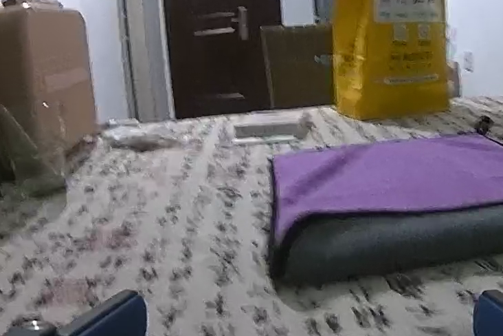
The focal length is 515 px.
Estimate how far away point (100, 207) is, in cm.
49.4
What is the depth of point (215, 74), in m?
4.85
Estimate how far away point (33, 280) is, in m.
0.34
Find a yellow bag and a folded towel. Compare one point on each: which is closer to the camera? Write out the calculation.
Yellow bag: pixel (390, 26), depth ≈ 78.7 cm
Folded towel: pixel (423, 185), depth ≈ 48.6 cm
Depths: 48.6 < 78.7
Closer to the camera: folded towel
